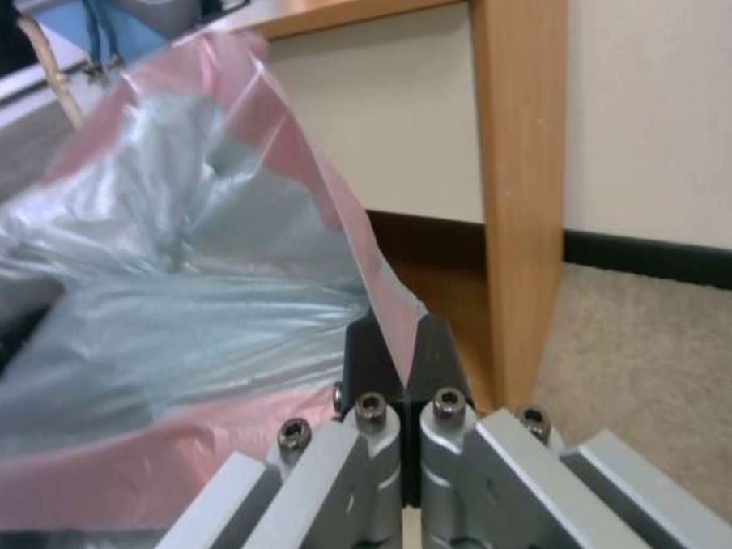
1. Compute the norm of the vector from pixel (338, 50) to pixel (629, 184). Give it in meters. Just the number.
0.529
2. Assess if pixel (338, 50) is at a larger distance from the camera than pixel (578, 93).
no
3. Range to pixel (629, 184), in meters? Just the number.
0.642
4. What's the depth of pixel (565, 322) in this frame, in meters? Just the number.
0.642
